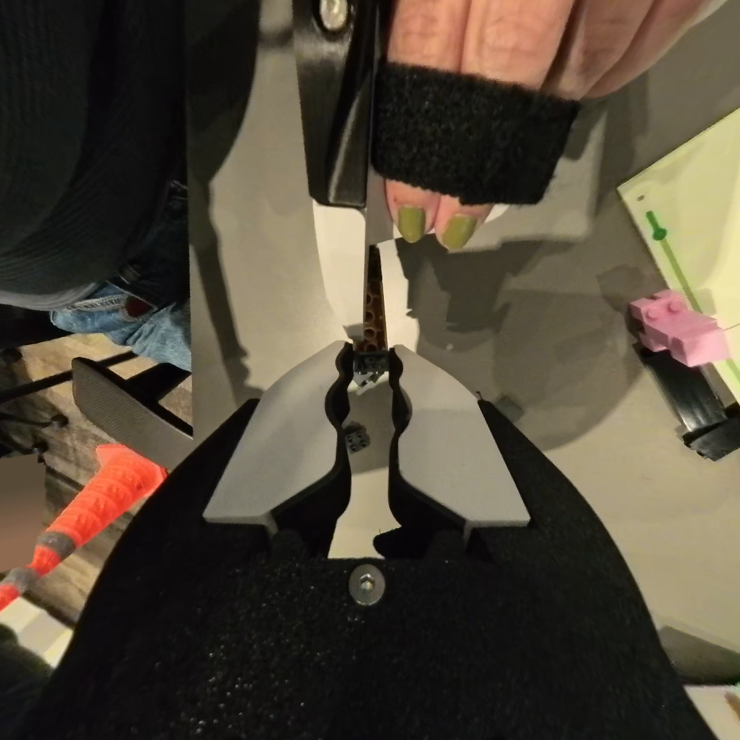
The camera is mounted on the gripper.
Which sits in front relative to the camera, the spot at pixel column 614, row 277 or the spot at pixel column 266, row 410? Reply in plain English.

It's the spot at pixel column 266, row 410.

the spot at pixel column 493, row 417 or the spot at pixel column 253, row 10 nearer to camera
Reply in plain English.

Should be the spot at pixel column 493, row 417.

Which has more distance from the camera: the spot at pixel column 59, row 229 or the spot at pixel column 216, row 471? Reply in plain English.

The spot at pixel column 59, row 229 sits farther back.

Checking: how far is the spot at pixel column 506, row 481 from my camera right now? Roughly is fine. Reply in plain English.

It's 7 centimeters away.

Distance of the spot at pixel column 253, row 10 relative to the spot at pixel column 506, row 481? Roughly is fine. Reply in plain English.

roughly 24 centimeters

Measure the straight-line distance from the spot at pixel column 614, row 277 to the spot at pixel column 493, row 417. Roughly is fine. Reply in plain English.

Estimated: 13 centimeters.

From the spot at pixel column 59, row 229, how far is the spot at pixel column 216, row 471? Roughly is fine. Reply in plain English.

Best guess: 22 centimeters.

